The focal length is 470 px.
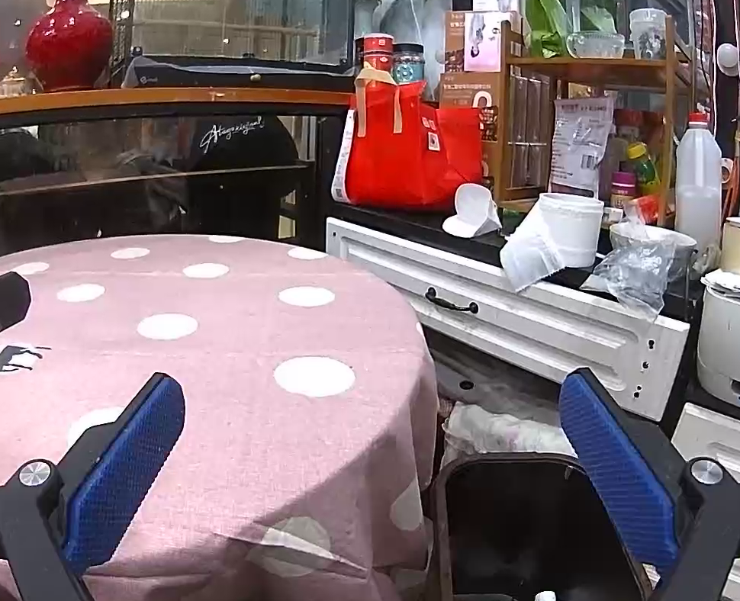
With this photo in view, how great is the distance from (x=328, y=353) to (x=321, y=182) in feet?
4.03

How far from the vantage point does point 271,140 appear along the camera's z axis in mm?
1564

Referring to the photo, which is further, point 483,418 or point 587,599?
point 483,418

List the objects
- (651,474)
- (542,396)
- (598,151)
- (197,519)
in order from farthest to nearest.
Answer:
(542,396)
(598,151)
(197,519)
(651,474)

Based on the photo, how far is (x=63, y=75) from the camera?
0.81m

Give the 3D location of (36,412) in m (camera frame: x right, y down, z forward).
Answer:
(-0.271, 0.101, 0.305)

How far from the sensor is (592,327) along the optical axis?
1.981ft

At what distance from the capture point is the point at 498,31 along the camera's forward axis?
891 millimetres

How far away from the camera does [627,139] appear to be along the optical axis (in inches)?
29.88

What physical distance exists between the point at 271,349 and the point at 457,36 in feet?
2.95

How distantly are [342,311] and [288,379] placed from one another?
0.16 metres

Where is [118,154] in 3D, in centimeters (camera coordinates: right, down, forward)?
(-83.9, -46.1, 133.6)

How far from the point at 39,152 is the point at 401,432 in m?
1.39

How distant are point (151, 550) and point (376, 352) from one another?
293mm

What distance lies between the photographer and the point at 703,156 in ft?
1.88

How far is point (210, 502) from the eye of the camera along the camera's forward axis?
10.08 inches

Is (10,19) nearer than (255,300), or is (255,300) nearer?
(255,300)

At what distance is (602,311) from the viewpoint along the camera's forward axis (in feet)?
1.91

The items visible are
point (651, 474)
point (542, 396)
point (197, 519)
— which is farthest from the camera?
point (542, 396)

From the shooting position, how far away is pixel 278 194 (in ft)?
5.34

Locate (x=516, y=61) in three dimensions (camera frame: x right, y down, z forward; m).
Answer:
(0.273, -0.436, 0.754)

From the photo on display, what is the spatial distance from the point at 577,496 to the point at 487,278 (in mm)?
364
